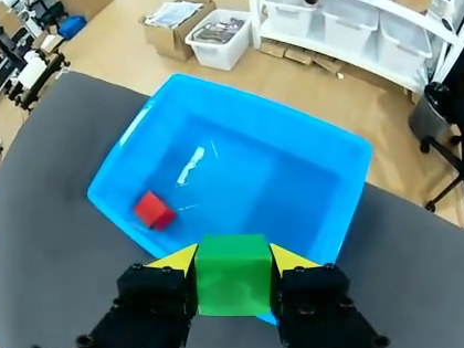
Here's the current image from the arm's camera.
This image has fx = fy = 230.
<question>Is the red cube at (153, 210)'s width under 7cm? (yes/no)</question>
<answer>Yes</answer>
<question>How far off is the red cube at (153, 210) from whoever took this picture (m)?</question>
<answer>0.221m</answer>
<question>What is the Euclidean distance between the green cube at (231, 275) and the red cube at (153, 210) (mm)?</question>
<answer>154mm</answer>
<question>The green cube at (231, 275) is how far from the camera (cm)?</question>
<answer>9.4cm</answer>
